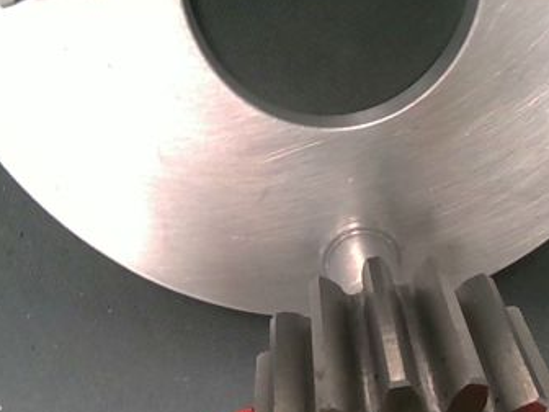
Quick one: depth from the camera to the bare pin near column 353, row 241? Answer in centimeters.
I'd say 12.7 cm.
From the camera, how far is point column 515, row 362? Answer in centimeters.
I'd estimate 7.2 cm.
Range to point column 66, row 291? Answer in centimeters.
14.3 cm or so.
